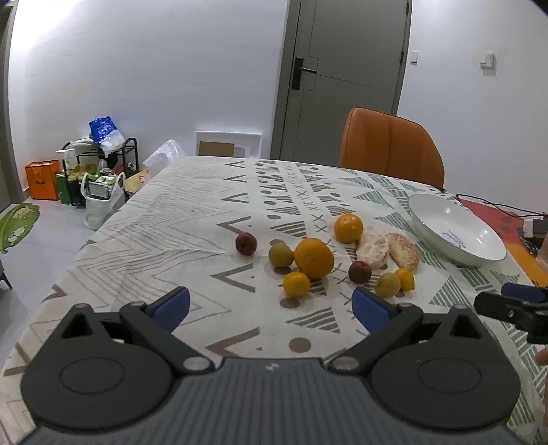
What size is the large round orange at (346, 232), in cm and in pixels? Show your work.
Real size ≈ 3.9 cm
Edges: (341, 242), (355, 215)
Apparent size = √((355 - 341)² + (242 - 215)²) = 30 px
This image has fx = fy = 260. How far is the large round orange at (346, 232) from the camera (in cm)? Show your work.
Depth = focal length × real size / apparent size = 260 × 3.9 / 30 = 33.8 cm
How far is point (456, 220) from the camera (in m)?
0.406
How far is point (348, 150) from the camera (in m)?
0.740
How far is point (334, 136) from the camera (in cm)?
169.6
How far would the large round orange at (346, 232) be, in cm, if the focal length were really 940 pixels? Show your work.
Depth = focal length × real size / apparent size = 940 × 3.9 / 30 = 122.2 cm
